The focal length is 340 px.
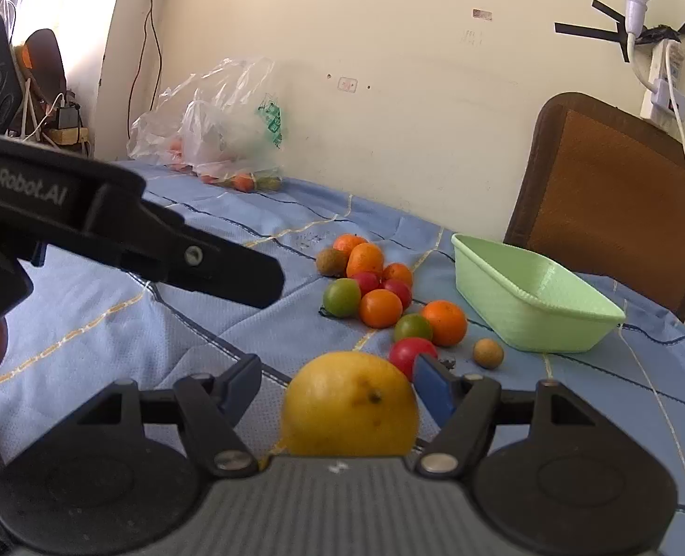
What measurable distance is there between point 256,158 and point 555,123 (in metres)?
0.48

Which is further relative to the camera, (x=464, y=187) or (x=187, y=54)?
(x=187, y=54)

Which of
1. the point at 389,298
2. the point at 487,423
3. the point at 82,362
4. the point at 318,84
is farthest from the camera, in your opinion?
the point at 318,84

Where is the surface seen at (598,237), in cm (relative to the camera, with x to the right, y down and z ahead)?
(39.4, -6.1, 43.0)

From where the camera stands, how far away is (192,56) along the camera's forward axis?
2.105 ft

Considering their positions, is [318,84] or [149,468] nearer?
[149,468]

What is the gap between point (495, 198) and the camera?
0.51 meters

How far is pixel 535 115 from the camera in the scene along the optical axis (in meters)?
0.43

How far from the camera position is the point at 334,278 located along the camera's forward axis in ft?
1.08

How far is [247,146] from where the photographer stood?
1.801ft

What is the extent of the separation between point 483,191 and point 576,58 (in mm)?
283

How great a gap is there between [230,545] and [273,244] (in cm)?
34.8

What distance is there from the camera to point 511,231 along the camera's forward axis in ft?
1.63

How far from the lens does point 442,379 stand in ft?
0.32

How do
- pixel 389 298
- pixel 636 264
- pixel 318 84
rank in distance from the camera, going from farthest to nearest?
1. pixel 318 84
2. pixel 636 264
3. pixel 389 298

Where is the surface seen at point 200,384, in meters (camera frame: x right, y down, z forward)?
(-0.038, 0.029, 0.086)

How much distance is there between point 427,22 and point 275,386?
57.0 centimetres

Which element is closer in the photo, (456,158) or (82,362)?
(82,362)

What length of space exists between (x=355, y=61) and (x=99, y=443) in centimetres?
62.3

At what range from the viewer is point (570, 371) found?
0.858 ft

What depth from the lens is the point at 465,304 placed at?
1.130 feet

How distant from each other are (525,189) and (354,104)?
1.030ft

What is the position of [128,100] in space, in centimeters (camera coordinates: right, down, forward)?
(-55.2, -46.3, 69.7)
